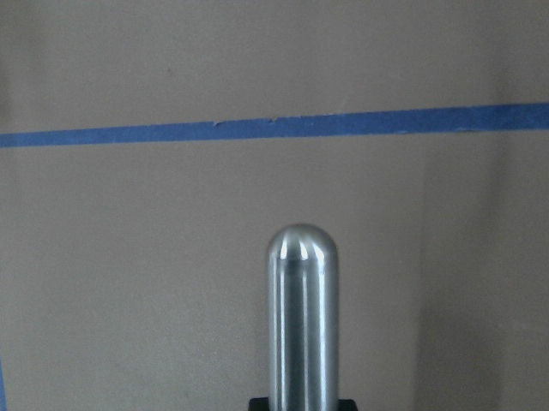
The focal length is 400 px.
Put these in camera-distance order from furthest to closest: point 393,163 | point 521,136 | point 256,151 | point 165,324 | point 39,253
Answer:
point 39,253, point 165,324, point 256,151, point 393,163, point 521,136

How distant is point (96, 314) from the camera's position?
10.68 inches

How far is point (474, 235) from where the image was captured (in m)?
0.16

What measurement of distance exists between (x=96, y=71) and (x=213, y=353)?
0.18 meters

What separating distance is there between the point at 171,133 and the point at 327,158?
3.62 inches

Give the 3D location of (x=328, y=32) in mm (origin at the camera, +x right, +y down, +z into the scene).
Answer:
(24, -78, 177)

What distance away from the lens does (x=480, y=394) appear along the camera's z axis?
168 mm

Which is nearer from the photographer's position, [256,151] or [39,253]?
[256,151]

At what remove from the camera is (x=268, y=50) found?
0.19 m

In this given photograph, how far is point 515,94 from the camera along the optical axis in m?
0.15

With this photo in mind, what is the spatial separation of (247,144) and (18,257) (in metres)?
0.22

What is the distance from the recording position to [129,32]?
0.23m

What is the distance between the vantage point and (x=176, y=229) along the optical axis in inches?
9.06

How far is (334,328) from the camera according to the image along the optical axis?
15.4cm

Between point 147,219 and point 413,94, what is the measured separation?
0.532ft

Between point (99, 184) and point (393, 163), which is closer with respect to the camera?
point (393, 163)

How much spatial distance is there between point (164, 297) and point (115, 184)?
0.250 ft

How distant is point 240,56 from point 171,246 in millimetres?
113

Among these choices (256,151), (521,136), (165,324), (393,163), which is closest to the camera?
(521,136)

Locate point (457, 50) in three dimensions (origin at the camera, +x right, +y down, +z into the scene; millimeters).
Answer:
(71, -62, 156)

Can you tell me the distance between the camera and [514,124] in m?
0.15

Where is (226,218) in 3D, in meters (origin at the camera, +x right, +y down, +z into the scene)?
(-0.026, 0.006, 0.213)

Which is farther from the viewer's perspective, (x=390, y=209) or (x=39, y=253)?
(x=39, y=253)
